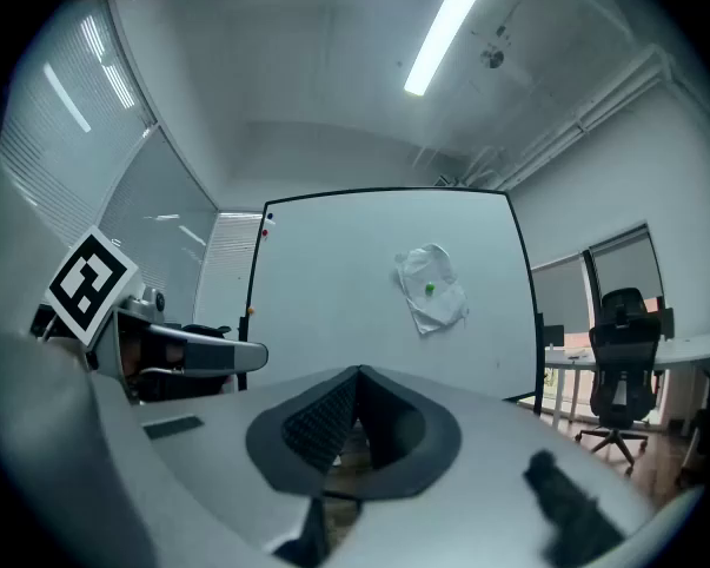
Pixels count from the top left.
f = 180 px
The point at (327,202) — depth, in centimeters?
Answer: Somewhere near 74.0cm.
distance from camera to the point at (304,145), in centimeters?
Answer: About 180.6cm.
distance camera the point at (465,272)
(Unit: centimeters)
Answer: The depth is 57.4cm.
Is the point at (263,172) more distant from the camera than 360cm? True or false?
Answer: false
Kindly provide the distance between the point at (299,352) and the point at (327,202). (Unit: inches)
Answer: That's roughly 25.0in.
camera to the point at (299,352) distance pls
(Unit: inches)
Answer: That's 24.7in.
